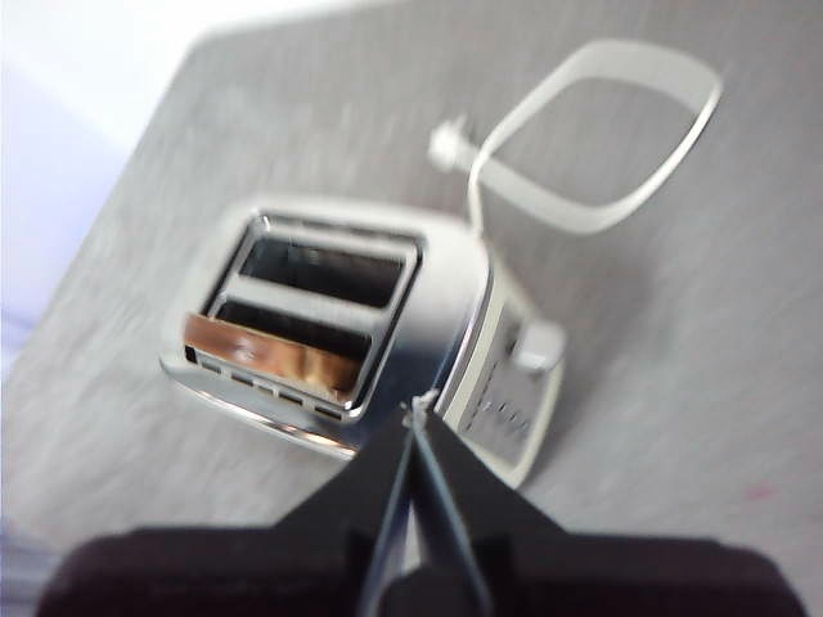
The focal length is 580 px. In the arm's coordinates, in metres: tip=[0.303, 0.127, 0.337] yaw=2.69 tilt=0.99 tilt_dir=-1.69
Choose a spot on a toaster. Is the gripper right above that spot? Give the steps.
Toaster: pixel (367, 337)
Going straight down, the gripper lands at: (638, 575)
Gap right in the picture: about -0.106 m
Gap up in the picture: about 0.113 m
Picture right, in the arm's axes = (cos(yaw), sin(yaw)) = (cos(2.69), sin(2.69)) = (-0.900, 0.436)
Picture up, in the arm's axes = (-sin(yaw), cos(yaw)) = (-0.436, -0.900)
Move = gap right * picture right + gap up * picture up = -0.106 * (-0.900, 0.436) + 0.113 * (-0.436, -0.900) = (0.046, -0.148) m
New position = tip + move = (0.303, 0.127) + (0.046, -0.148) = (0.349, -0.021) m
Distance to move = sqrt(0.046^2 + (-0.148)^2) = 0.155 m
Lined up (within 0.02 m)? 0.155 >= 0.02, so no
